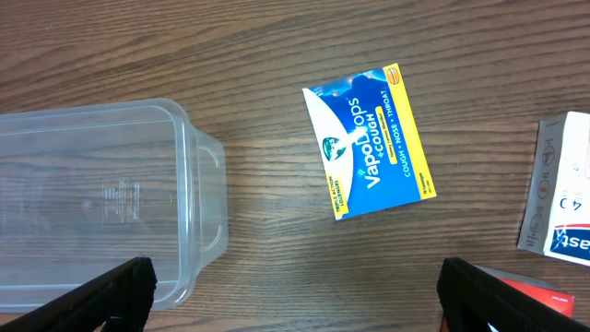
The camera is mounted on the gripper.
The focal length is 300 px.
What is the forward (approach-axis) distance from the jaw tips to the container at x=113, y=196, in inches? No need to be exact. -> 7 in
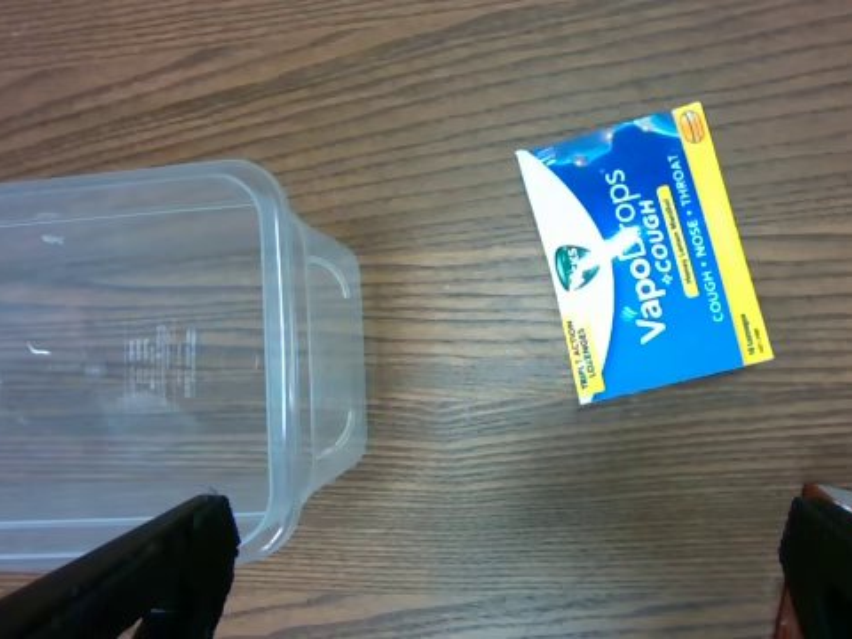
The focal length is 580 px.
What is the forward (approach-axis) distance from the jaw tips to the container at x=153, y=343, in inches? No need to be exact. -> 8 in
